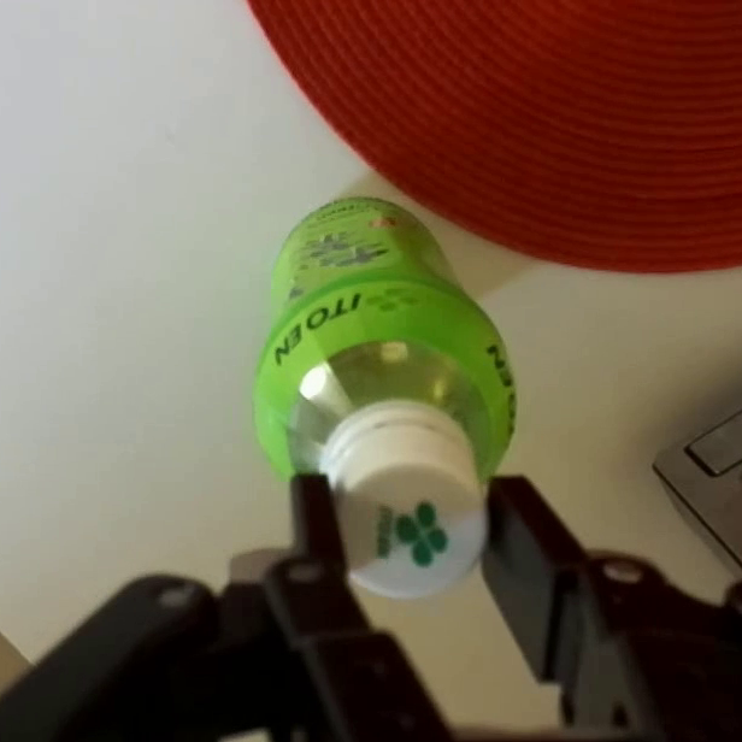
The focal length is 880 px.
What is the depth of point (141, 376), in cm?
38.1
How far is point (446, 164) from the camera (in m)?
0.332
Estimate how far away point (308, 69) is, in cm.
32.3
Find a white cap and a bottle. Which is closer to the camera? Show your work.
White cap: pixel (399, 465), depth: about 15.7 cm
Bottle: pixel (382, 405), depth: about 17.8 cm
Depths: 15.7 < 17.8
Closer: white cap
